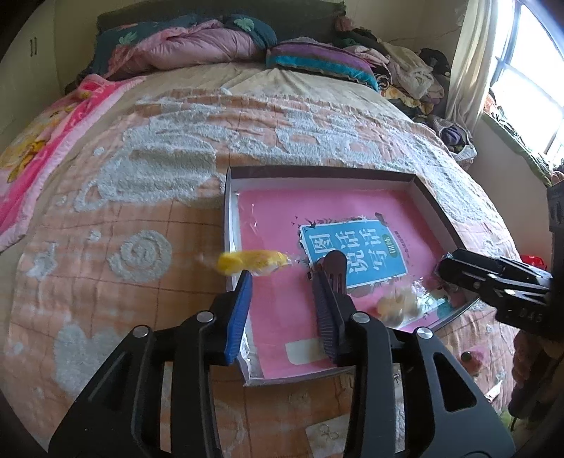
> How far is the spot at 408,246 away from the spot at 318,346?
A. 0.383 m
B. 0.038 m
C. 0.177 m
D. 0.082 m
C.
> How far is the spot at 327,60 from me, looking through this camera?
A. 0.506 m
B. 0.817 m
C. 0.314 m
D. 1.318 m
B.
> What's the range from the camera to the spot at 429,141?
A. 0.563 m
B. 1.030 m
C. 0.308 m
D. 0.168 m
A.
